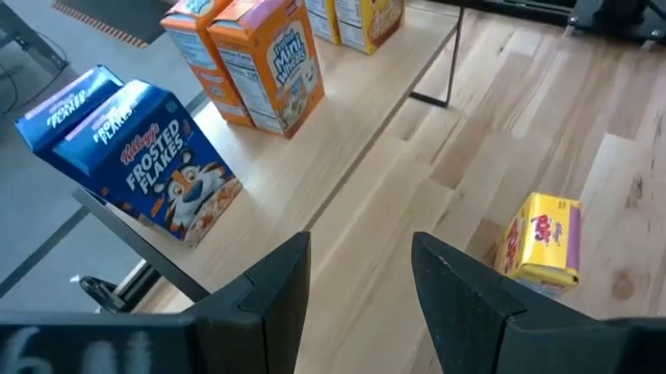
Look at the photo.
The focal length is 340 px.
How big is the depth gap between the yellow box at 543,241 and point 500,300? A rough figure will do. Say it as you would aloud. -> twenty centimetres
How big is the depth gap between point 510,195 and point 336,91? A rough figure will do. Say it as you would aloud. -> six centimetres
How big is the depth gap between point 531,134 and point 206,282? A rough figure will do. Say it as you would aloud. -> nineteen centimetres
